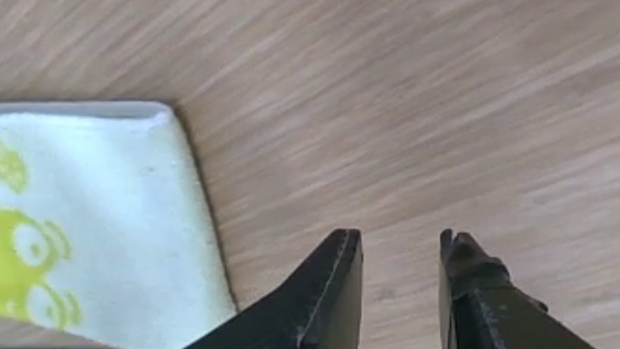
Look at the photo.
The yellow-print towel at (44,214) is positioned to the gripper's left.
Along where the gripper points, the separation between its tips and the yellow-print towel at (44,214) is 0.12 metres.
